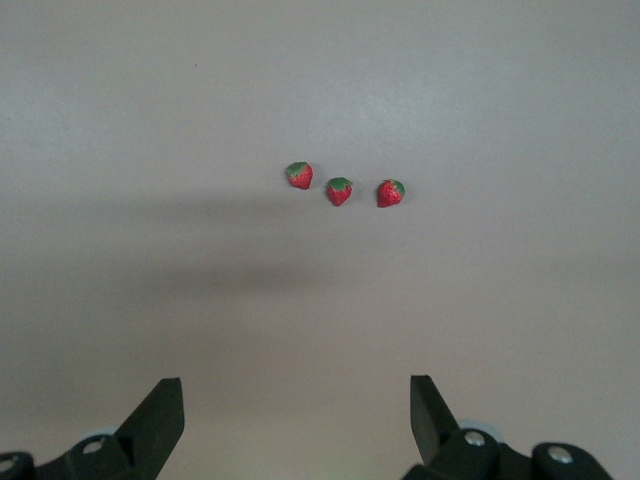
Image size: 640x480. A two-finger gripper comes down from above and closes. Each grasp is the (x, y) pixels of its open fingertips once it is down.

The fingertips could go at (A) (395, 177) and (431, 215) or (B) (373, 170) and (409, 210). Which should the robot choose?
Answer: B

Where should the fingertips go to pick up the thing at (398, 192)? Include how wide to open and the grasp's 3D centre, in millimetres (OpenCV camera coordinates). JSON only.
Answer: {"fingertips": [[376, 178], [402, 206]], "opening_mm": 51, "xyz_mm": [86, -63, 498]}

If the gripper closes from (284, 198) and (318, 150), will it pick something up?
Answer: Yes

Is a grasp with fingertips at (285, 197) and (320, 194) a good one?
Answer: No

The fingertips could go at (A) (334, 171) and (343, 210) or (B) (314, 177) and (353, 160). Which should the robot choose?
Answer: A

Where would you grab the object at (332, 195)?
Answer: [[318, 194], [359, 182]]

